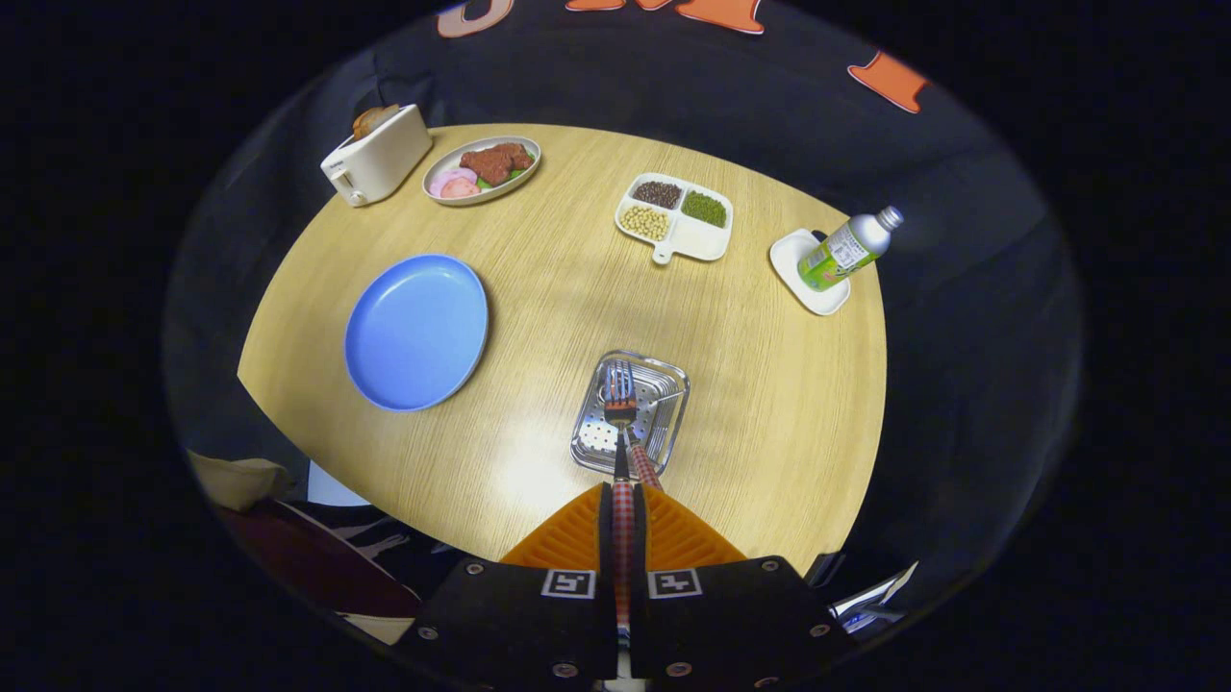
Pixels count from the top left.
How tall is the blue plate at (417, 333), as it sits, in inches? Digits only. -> 0.8
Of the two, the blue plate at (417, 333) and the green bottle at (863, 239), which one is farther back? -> blue plate
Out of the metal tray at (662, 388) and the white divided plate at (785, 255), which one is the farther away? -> white divided plate
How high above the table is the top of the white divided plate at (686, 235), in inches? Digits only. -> 0.7
